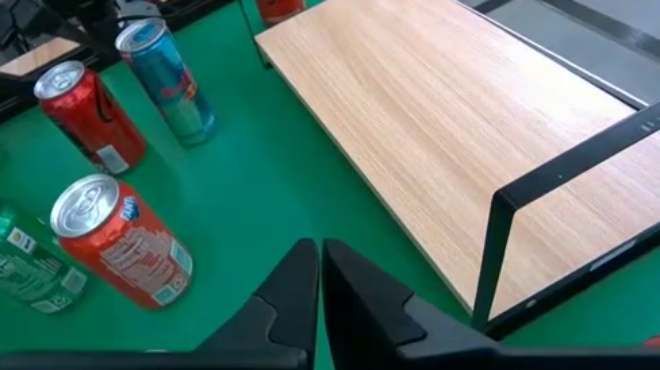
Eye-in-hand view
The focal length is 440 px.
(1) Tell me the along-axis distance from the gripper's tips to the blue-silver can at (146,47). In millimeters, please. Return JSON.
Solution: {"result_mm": 327}
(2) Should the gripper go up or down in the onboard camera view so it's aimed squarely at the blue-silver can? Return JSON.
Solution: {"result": "up"}
